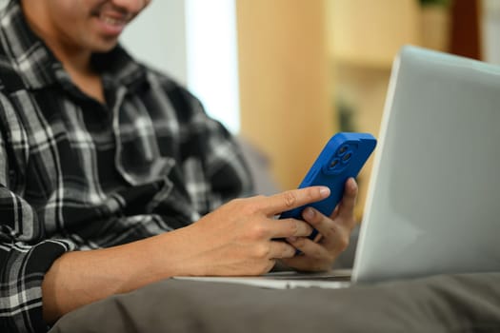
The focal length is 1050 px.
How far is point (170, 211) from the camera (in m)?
1.566
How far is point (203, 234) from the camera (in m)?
1.245
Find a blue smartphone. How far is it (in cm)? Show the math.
Location: (335, 170)
Edge pixels: (299, 219), (363, 133)
Size in the image = √((363 − 299)² + (219 − 133)²) = 107 px
True size ≈ 12.5 cm
Depth = focal length × true size ÷ size in the image = 1050 × 12.5 ÷ 107 = 122.7 cm
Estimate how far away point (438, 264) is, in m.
1.116
